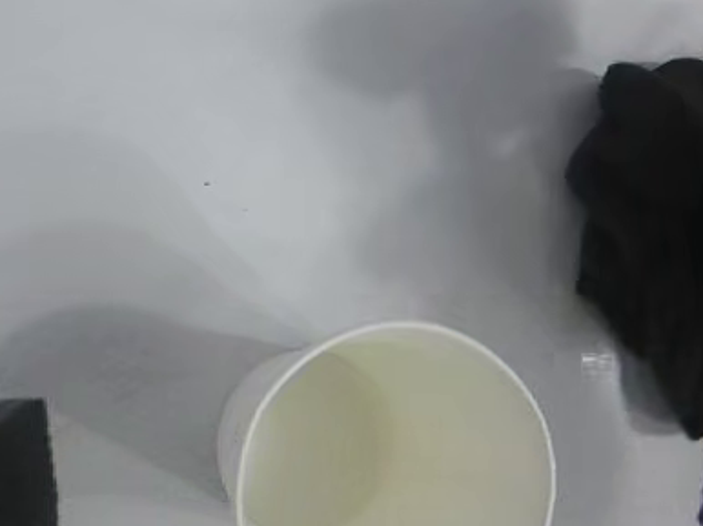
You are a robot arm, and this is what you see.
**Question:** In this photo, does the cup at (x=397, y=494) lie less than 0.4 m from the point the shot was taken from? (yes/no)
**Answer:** yes

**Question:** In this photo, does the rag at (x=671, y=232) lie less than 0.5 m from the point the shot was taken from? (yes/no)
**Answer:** yes

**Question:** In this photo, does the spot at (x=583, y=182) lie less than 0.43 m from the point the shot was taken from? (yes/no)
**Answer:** yes

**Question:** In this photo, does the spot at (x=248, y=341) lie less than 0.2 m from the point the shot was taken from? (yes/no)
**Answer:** no

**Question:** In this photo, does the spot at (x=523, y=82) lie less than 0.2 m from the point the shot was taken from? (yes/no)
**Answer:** no

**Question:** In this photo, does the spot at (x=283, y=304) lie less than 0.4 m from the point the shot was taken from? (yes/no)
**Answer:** yes

